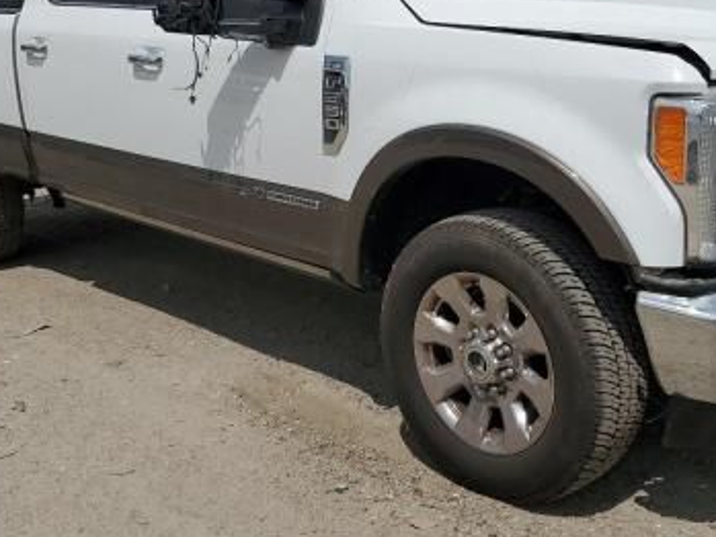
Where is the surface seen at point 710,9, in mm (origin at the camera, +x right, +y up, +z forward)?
(1002, 736, 3098)

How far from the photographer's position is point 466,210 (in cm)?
389

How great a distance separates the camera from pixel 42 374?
4.85m

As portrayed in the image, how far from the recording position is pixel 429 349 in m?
3.66

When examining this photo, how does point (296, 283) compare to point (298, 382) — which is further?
point (296, 283)

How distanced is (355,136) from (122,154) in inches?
61.4

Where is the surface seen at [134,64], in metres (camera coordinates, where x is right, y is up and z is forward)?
(-0.94, 0.86, 4.71)

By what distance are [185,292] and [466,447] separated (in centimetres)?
272

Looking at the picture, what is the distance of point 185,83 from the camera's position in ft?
14.6

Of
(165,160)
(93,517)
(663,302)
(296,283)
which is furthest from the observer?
(296,283)

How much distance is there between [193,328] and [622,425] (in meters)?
2.68

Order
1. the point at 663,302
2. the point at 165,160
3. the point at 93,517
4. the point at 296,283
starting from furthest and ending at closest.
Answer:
the point at 296,283 → the point at 165,160 → the point at 93,517 → the point at 663,302

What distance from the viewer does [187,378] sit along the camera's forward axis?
4758mm

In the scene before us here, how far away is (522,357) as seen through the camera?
3377 millimetres

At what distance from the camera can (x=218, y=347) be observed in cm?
512

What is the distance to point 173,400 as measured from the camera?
178 inches

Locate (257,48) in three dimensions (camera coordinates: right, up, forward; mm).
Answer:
(-368, 808, 4063)

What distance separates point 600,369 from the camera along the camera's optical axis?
3.14m

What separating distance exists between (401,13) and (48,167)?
261 cm

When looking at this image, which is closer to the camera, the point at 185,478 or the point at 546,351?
the point at 546,351

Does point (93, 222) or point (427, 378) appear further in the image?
point (93, 222)

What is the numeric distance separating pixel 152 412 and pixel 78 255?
266 centimetres

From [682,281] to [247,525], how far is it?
5.04ft
